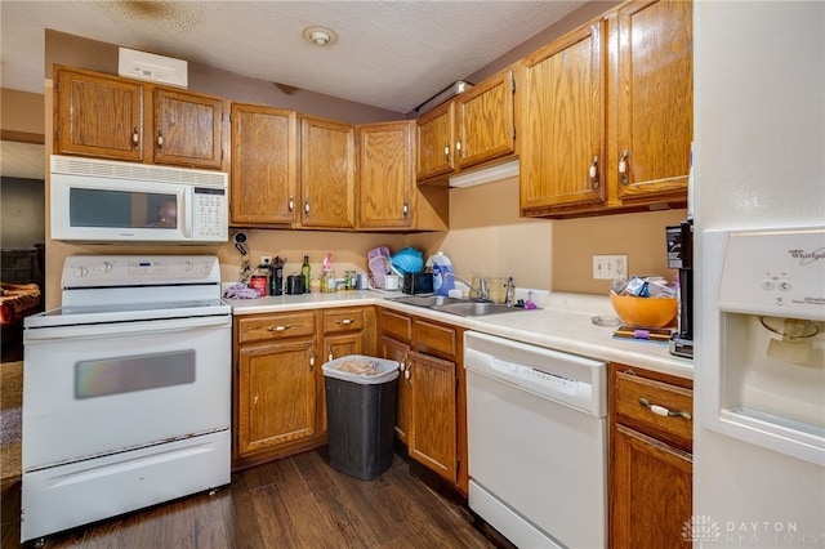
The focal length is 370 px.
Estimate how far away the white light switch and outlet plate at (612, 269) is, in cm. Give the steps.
Opposite edges: (592, 267), (627, 267)
Actual size ≈ 16.7 cm
Size in the image = 627 − 592 = 35 px
Depth = focal length × actual size ÷ size in the image = 370 × 16.7 ÷ 35 = 176.5 cm
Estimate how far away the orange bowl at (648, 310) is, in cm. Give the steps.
Opposite edges: (612, 305), (677, 310)
Actual size ≈ 24.2 cm
Size in the image = √((677 − 612)² + (310 − 305)²) = 65 px
Depth = focal length × actual size ÷ size in the image = 370 × 24.2 ÷ 65 = 137.8 cm
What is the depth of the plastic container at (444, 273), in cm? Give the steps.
Opposite edges: (442, 252), (444, 296)
Actual size ≈ 31.9 cm
Size in the image = √((444 − 442)² + (296 − 252)²) = 44 px
Depth = focal length × actual size ÷ size in the image = 370 × 31.9 ÷ 44 = 268.2 cm
